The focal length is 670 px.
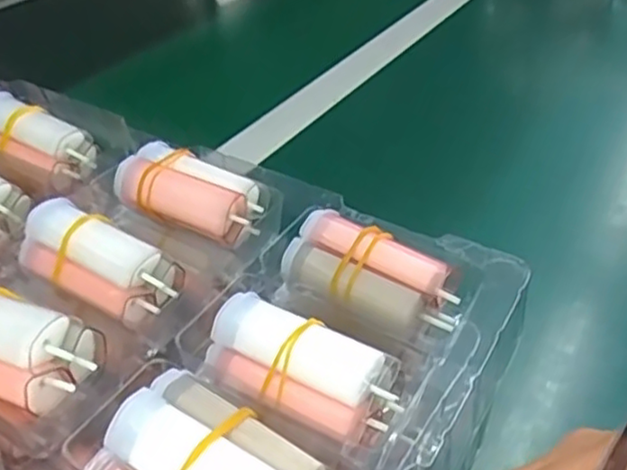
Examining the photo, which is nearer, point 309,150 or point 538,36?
point 538,36

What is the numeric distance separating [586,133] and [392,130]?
291mm

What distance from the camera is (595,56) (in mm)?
876

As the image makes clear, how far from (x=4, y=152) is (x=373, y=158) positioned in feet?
2.698

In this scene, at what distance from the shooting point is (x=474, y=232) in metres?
1.140

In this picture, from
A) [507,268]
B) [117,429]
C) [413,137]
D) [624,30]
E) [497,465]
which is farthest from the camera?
[413,137]

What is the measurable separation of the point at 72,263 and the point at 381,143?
0.865 m

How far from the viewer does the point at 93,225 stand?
10.71 inches

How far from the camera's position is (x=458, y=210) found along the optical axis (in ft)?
3.684

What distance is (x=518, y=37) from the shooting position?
0.884m

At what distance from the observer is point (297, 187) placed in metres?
0.307

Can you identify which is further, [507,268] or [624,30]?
[624,30]

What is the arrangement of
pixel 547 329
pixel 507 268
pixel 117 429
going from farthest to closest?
pixel 547 329 → pixel 507 268 → pixel 117 429

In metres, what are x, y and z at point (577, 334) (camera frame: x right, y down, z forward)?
(0.145, 0.055, 0.367)

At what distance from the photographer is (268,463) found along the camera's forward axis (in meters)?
0.193

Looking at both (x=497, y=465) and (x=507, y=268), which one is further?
(x=497, y=465)

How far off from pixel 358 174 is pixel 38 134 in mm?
833

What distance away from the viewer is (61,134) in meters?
0.338

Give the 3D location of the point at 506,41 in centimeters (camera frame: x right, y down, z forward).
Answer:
(25.9, -25.9, 89.6)

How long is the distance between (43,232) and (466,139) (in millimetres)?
851

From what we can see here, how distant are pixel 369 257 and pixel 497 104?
0.785 meters

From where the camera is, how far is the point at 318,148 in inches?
44.50

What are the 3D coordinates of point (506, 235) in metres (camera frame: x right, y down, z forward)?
(0.322, 0.001, 1.114)
